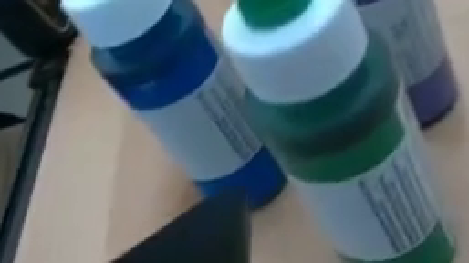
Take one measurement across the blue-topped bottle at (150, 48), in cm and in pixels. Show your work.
Real size ≈ 3.3 cm
Endpoints: (109, 84), (197, 10)
Apparent size = sqrt((197 - 109)^2 + (84 - 10)^2) = 115 px
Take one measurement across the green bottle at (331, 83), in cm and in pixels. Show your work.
Real size ≈ 3.3 cm
Endpoints: (250, 118), (388, 60)
Apparent size = sqrt((388 - 250)^2 + (118 - 60)^2) = 150 px
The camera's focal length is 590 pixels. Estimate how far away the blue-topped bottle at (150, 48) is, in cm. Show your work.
Distance = focal length * real size / apparent size = 590 * 3.3 / 115 = 16.9 cm
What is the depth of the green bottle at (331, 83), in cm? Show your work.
Distance = focal length * real size / apparent size = 590 * 3.3 / 150 = 13.0 cm
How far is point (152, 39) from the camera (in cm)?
16.3
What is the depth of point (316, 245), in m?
0.196
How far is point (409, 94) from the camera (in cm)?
19.8
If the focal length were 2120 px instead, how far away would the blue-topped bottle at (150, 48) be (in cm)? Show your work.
Distance = focal length * real size / apparent size = 2120 * 3.3 / 115 = 60.8 cm
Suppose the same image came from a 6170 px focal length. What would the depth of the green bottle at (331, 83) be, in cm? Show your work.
Distance = focal length * real size / apparent size = 6170 * 3.3 / 150 = 135.7 cm
